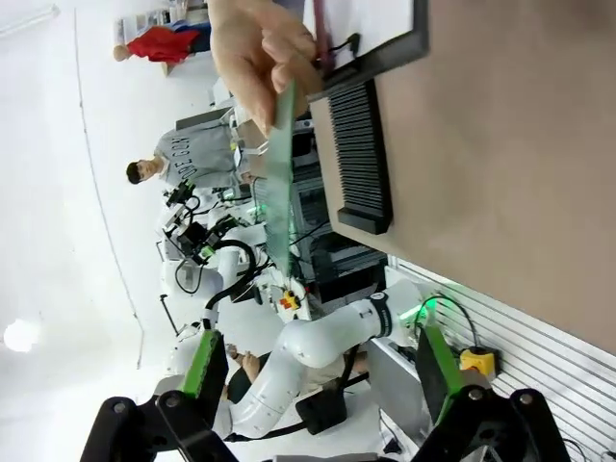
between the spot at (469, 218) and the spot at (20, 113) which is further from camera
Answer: the spot at (20, 113)
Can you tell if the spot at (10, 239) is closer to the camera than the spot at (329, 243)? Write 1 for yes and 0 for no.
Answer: 0
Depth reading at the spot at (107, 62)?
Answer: 11.9 feet
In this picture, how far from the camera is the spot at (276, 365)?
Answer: 2.7 feet
